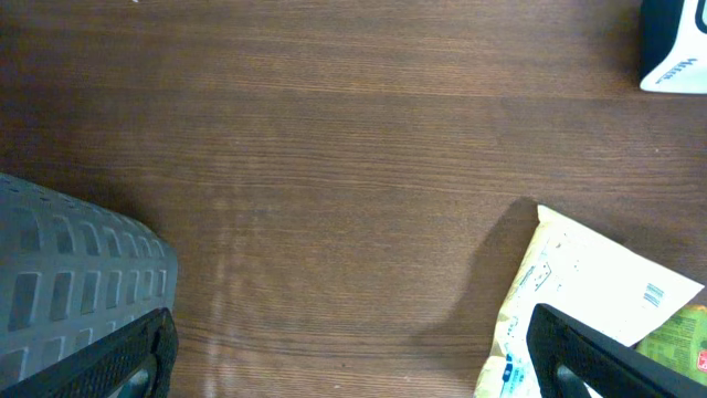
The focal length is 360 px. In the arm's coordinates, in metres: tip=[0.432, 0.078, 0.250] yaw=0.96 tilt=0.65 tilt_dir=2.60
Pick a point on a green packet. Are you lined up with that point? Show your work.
Green packet: at (674, 346)
Going straight down, the gripper lands at: (366, 286)
Offset right in the image ≈ 0.250 m
Offset up in the image ≈ -0.045 m
Image right, in the arm's axes = (cos(yaw), sin(yaw)) = (cos(0.96), sin(0.96)) = (0.574, 0.819)
Image up, in the arm's axes = (-sin(yaw), cos(yaw)) = (-0.819, 0.574)
Move = offset right × image right + offset up × image up = 0.250 × (0.574, 0.819) + (-0.045) × (-0.819, 0.574) = (0.180, 0.179) m
Goal = tip + move = (0.432, 0.078) + (0.180, 0.179) = (0.612, 0.257) m
Length of the move = √(0.180² + 0.179²) = 0.254 m
Lined up (within 0.02 m)? 0.254 ≥ 0.02, so no
